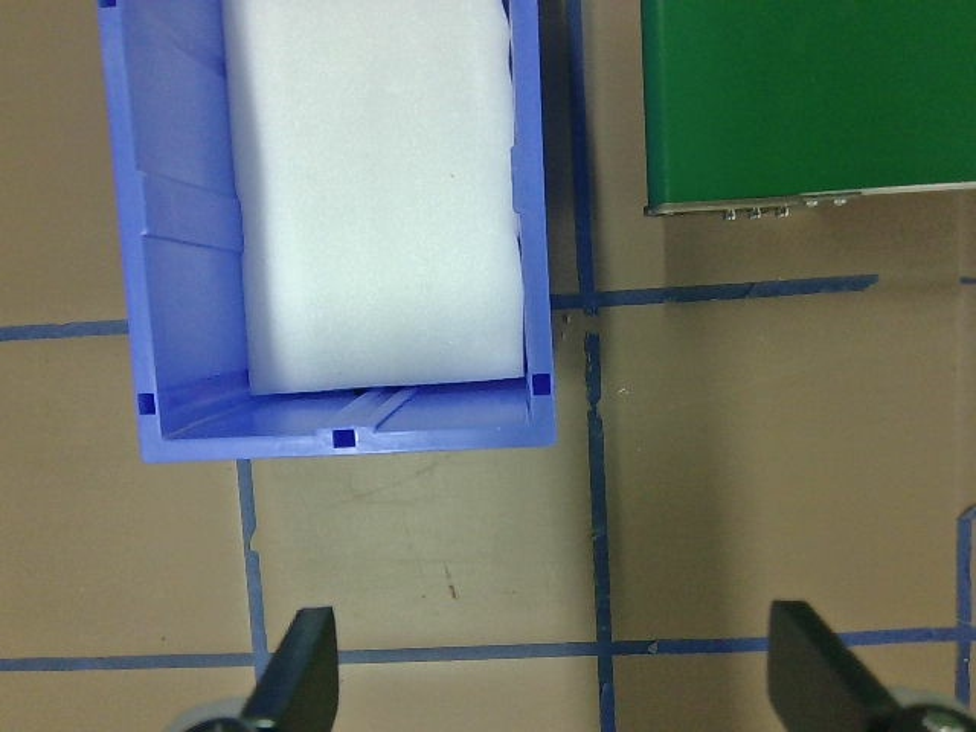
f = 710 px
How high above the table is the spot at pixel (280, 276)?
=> 3.7 centimeters
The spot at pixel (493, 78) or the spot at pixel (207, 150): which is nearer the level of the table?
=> the spot at pixel (493, 78)
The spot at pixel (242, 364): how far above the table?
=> 4.6 centimeters
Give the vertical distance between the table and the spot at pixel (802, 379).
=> 0.0 centimeters
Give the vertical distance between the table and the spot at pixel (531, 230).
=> 13.6 centimeters
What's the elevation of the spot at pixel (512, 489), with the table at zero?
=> 0.0 centimeters
